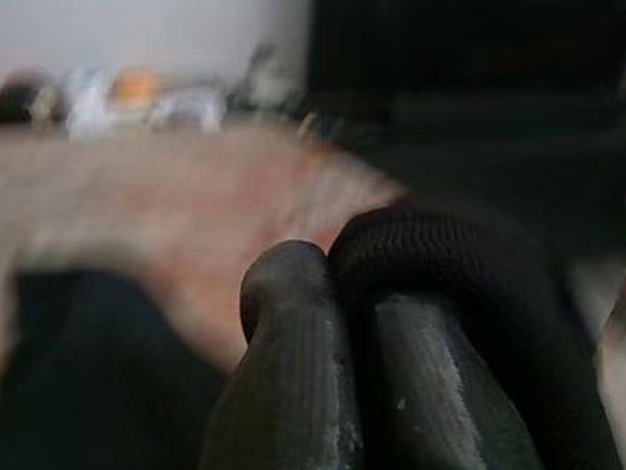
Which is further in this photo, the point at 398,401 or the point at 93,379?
the point at 93,379

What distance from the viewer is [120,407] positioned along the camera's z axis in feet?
0.587

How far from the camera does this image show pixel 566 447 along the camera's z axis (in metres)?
0.077

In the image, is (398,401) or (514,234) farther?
(514,234)

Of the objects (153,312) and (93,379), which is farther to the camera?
(153,312)

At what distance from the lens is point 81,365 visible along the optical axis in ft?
0.635

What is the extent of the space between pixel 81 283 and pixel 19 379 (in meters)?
0.060

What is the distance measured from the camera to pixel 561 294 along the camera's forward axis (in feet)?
0.276

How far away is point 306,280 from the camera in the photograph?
0.276 ft

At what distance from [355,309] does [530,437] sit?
0.091 feet

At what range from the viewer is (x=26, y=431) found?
6.70 inches

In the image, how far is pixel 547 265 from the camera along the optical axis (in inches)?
3.36

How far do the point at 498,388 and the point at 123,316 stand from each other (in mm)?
178

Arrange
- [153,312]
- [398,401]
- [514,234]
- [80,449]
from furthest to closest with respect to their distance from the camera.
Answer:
[153,312] > [80,449] > [514,234] > [398,401]

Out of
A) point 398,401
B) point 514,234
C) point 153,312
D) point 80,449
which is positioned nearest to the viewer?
point 398,401

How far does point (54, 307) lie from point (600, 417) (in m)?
0.211

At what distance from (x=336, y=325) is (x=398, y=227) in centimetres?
1.9

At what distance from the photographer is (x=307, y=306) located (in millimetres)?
77

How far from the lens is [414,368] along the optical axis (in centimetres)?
6.8

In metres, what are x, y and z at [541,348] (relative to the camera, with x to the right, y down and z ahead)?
(0.031, 0.016, 0.079)

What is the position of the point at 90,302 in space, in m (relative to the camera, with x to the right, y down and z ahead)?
(-0.089, 0.027, 0.229)

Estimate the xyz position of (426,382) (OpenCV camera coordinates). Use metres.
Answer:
(0.013, 0.017, 0.066)
